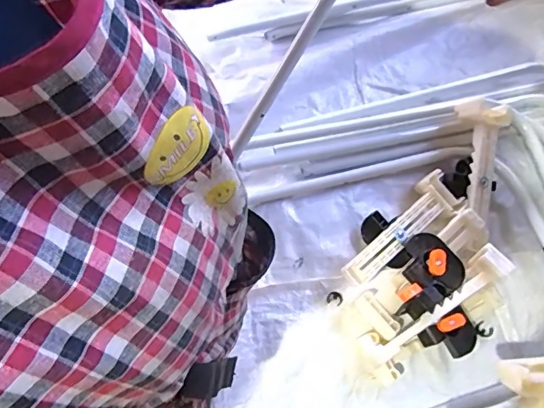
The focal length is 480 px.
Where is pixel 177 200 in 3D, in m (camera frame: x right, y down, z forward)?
(-0.046, -0.002, 0.228)

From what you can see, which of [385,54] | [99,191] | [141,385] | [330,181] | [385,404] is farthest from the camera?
[385,54]

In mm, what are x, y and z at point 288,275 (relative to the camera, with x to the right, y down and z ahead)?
(20, 93, 624)

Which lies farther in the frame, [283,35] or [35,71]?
[283,35]

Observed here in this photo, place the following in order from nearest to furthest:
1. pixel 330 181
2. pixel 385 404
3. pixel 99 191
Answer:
pixel 99 191 → pixel 385 404 → pixel 330 181

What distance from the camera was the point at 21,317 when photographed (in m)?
0.158

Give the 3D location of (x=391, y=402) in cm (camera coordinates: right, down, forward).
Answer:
(14.0, 23.6, 58.3)

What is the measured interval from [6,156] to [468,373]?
0.596 meters

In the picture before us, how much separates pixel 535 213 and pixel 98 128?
2.213 ft

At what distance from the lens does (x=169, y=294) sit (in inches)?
8.44

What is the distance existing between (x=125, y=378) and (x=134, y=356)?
0.012m

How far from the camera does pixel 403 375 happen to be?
0.600 m

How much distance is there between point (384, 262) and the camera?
615 millimetres

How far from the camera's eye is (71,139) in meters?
0.154

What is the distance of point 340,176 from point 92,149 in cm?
55.1

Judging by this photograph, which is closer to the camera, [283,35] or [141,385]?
[141,385]

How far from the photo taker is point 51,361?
0.558 ft

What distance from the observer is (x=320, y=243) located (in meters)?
0.652

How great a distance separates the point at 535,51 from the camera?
813 mm

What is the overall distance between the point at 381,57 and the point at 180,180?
2.051 feet

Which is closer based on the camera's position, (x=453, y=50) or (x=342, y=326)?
(x=342, y=326)

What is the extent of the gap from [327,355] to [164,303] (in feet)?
1.409

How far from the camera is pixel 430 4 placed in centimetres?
79.7
